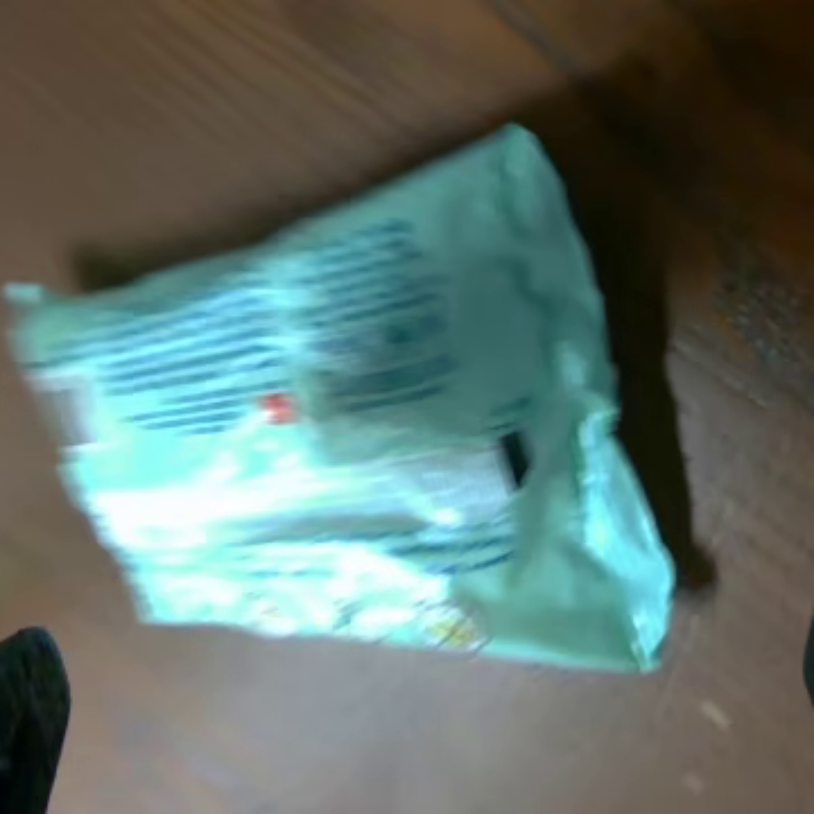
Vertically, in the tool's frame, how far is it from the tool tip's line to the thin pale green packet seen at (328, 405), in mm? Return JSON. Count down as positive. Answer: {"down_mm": -25}
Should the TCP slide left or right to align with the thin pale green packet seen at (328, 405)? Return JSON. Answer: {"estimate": "left"}
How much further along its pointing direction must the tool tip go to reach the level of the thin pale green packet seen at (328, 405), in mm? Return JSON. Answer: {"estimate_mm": 29}
